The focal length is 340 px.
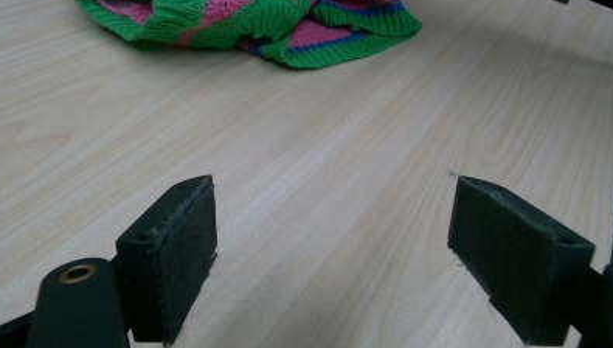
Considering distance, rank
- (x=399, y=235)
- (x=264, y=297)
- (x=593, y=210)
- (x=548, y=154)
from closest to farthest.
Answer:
(x=264, y=297) < (x=399, y=235) < (x=593, y=210) < (x=548, y=154)

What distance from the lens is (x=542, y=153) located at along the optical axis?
0.664ft

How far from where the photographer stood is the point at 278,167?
16.8cm

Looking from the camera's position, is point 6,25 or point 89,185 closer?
point 89,185

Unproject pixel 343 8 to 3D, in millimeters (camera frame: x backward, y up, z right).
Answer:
(-247, 121, 27)

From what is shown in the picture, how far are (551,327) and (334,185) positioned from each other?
107 mm

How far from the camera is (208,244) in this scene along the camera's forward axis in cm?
9.0

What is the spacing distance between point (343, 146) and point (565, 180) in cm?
12.9

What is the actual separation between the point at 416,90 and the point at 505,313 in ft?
0.556

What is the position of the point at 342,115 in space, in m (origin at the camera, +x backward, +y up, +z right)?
(-0.196, 0.034, 0.021)

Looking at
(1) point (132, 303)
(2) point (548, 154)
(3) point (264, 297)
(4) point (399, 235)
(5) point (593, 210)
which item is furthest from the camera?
(2) point (548, 154)

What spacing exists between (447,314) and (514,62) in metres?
0.215

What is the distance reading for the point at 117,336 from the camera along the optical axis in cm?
4.9

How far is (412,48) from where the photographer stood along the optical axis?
249mm

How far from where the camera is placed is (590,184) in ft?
0.630

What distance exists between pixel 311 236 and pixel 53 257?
101 mm

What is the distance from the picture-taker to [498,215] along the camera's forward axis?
78mm

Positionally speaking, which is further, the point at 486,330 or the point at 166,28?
the point at 166,28

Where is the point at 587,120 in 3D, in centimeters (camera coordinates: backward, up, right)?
(-22.8, 3.6, 19.1)

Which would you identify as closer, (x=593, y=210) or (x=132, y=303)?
(x=132, y=303)

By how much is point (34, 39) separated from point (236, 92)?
124 mm

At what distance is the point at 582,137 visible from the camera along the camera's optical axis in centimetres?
21.6

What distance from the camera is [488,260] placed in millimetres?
83
